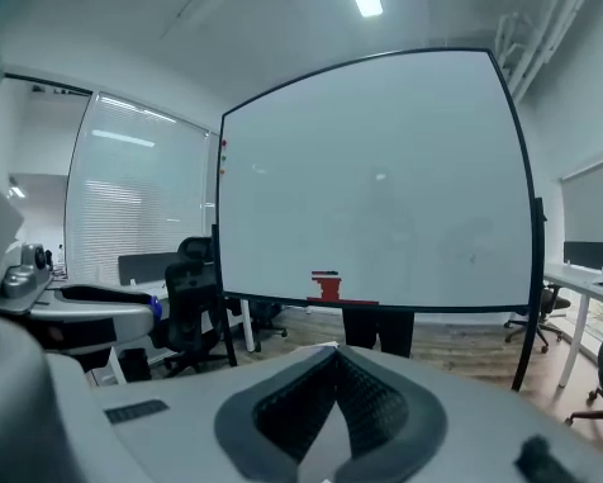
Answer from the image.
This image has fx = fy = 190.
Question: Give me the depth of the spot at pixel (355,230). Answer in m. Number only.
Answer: 0.570

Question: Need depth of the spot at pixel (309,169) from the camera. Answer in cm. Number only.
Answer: 64.9

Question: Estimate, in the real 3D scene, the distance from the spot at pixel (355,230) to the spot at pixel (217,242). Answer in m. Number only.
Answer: 0.655

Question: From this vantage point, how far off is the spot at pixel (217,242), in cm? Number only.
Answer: 89.8

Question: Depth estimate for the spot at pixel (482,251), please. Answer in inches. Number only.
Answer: 15.1

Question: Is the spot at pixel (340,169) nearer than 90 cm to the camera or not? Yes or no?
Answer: yes

